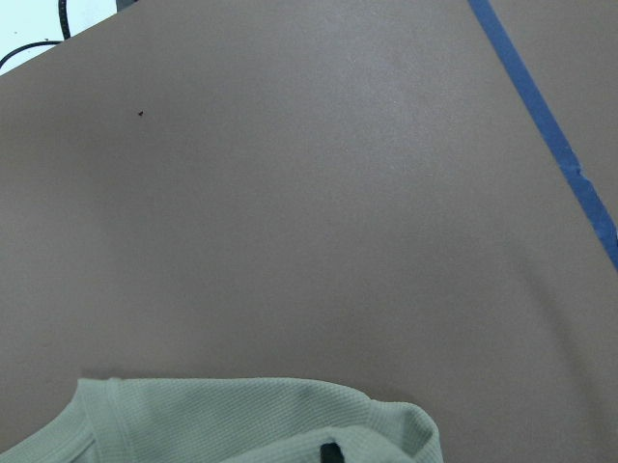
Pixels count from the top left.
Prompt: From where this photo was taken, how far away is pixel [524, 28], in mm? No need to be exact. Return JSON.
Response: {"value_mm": 254}

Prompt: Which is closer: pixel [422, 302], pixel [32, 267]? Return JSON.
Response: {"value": "pixel [422, 302]"}

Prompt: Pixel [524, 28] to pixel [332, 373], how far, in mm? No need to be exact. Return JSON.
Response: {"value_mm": 223}

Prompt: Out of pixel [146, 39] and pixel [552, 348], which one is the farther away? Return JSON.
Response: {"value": "pixel [146, 39]"}

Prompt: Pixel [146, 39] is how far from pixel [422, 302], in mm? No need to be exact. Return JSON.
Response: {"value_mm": 247}

